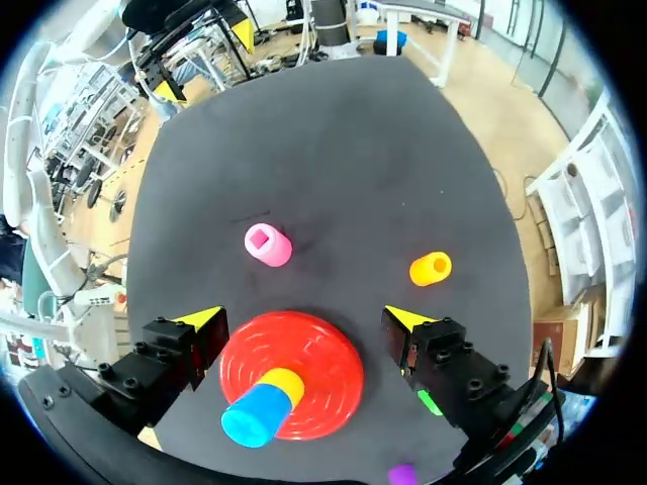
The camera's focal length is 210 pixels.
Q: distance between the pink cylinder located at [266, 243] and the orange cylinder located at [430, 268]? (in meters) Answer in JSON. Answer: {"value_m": 0.167}
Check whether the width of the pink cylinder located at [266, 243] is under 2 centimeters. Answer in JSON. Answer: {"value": false}
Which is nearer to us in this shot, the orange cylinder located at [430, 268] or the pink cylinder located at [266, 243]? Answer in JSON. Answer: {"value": "orange cylinder"}
